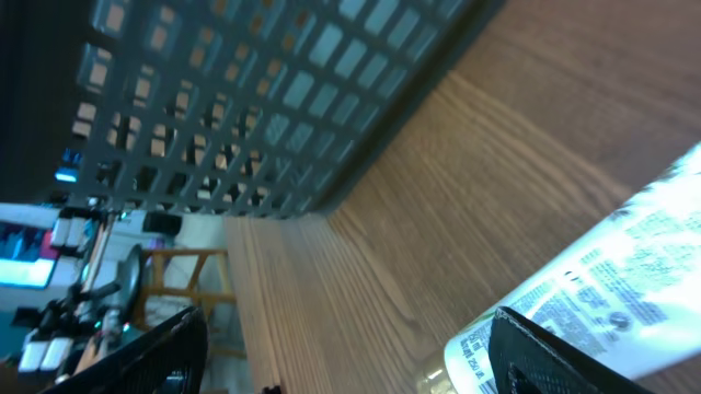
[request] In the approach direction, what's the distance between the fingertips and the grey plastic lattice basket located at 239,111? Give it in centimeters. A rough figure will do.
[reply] About 17 centimeters
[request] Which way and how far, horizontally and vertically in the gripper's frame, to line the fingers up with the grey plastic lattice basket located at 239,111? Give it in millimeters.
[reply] Left 75 millimeters; up 23 millimeters
